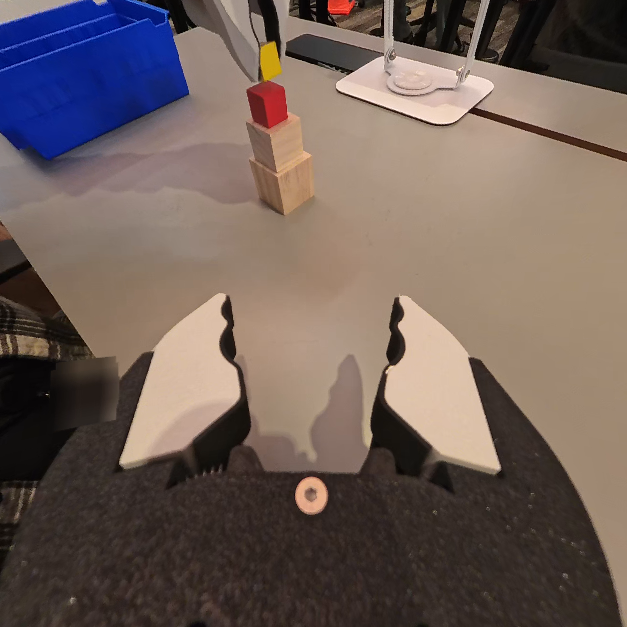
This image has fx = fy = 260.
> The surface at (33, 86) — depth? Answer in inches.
approximately 13.6 in
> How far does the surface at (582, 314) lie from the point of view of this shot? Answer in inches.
approximately 9.2 in
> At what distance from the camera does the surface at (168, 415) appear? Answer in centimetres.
approximately 6.7 cm
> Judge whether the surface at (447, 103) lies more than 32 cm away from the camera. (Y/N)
Y
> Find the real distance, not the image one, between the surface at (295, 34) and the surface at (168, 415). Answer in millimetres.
approximately 858 mm
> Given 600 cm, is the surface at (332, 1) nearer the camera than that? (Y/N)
Y
